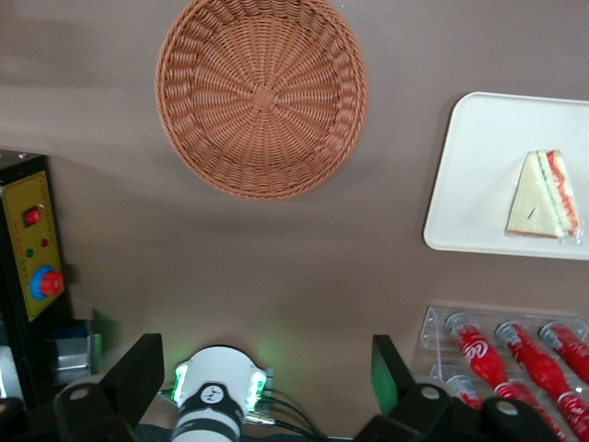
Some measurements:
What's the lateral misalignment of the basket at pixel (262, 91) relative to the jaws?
Left: 3.6 cm.
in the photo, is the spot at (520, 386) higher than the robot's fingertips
Nope.
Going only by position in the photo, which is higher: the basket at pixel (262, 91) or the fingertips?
The basket at pixel (262, 91).
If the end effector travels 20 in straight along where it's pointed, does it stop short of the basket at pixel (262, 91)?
Nope.
